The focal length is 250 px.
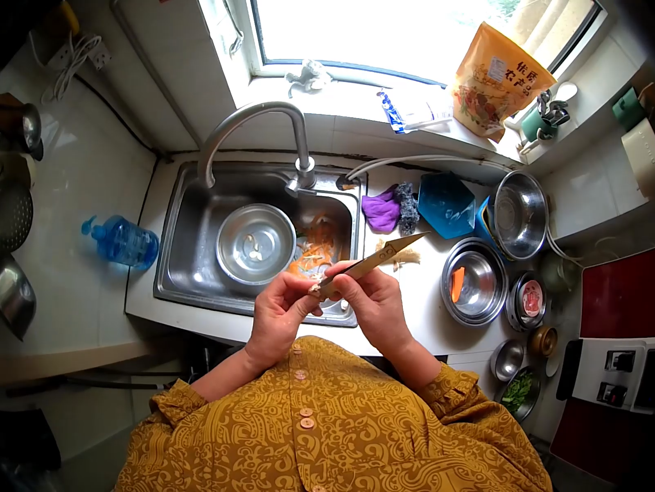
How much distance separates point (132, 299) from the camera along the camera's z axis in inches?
23.56

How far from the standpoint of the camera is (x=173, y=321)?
1.953 feet

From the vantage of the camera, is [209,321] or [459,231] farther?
[459,231]

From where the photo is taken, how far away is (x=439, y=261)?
0.663m

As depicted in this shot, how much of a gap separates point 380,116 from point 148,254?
2.452 ft

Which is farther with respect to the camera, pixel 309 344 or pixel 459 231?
pixel 459 231

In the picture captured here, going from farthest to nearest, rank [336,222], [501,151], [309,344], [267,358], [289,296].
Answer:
[336,222] → [501,151] → [309,344] → [289,296] → [267,358]

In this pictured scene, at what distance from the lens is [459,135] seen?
0.557 meters

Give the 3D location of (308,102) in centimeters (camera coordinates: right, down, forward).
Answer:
(-4.3, -35.2, 54.6)

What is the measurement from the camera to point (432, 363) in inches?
11.10

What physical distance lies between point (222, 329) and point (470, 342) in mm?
738

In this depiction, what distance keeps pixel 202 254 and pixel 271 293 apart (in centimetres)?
62.2

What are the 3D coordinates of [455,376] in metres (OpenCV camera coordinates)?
(0.184, 0.182, 0.289)

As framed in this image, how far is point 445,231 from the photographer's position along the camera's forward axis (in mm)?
648

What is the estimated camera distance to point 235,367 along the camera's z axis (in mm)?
274

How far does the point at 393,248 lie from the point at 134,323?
0.813 m

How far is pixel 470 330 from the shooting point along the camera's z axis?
25.49 inches

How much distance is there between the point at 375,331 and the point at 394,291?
50 millimetres

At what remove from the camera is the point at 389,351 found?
0.894ft

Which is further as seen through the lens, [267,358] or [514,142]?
[514,142]

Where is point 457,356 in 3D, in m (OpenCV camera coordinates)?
(0.384, 0.318, 0.610)

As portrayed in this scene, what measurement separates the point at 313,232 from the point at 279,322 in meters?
0.563

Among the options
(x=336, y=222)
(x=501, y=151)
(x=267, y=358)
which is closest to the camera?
(x=267, y=358)
